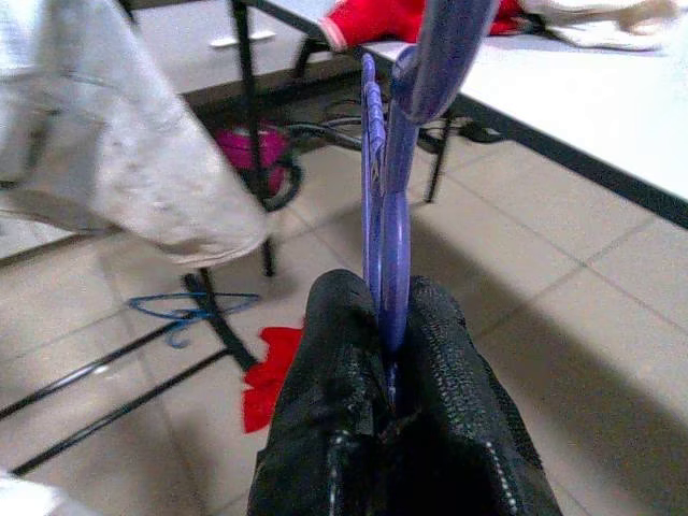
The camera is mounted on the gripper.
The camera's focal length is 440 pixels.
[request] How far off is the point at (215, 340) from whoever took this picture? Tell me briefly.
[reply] It's about 945 mm away.
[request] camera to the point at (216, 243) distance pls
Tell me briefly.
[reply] It's about 656 mm away.
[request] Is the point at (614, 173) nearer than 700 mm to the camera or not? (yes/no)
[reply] Yes
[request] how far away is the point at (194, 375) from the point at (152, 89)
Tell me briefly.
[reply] Roughly 587 mm.
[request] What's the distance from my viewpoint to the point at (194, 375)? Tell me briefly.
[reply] Looks like 889 mm.
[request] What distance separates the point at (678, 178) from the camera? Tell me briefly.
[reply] Depth: 276 mm.
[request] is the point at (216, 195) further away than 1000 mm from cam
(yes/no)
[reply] No
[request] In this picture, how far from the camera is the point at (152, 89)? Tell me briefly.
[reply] Approximately 509 mm.
